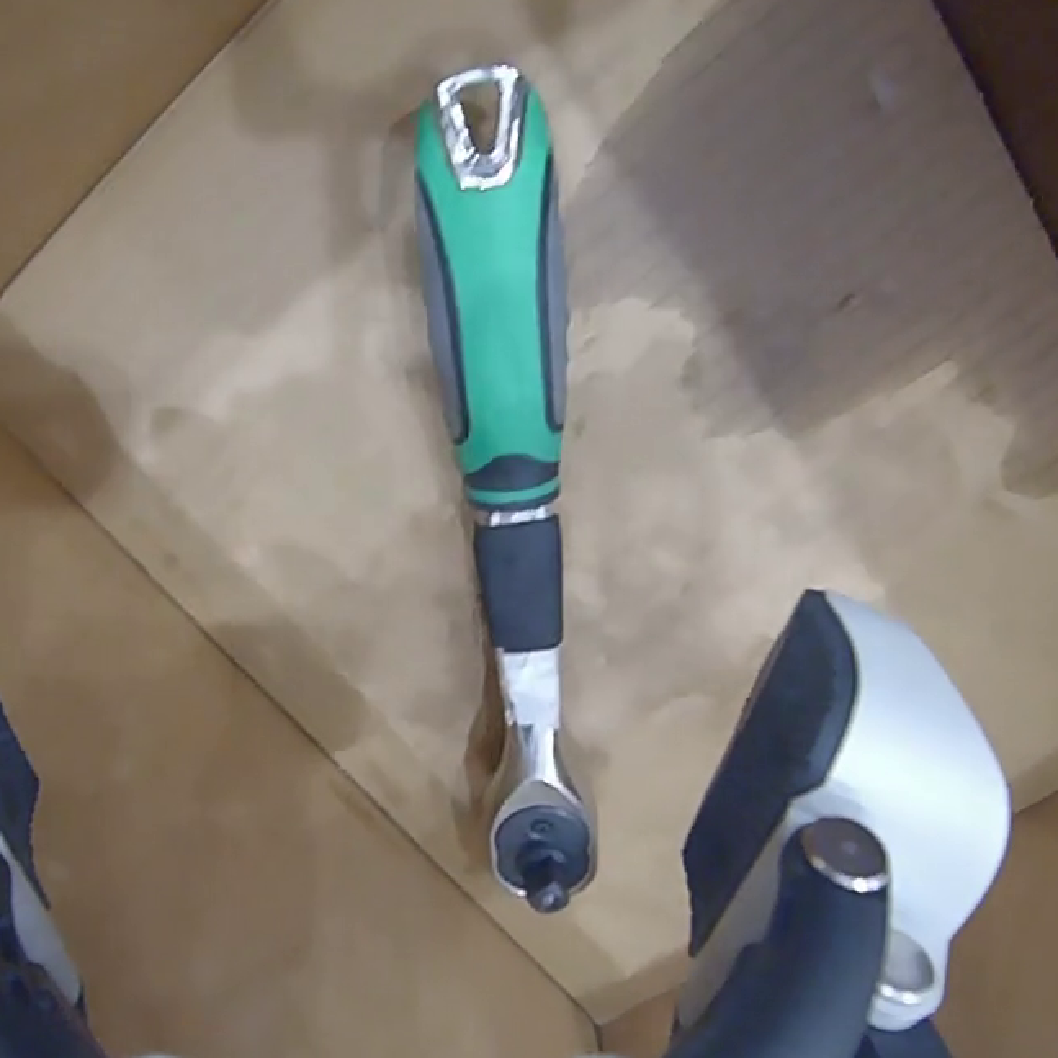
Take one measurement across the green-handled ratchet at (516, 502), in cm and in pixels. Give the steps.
Real size ~ 19.8 cm
Edges: (472, 69), (559, 909)
Size in pixels = sqrt((559 - 472)**2 + (909 - 69)**2) = 844 px
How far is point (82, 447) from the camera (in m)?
0.20
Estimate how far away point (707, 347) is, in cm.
18.2
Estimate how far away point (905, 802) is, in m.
0.08
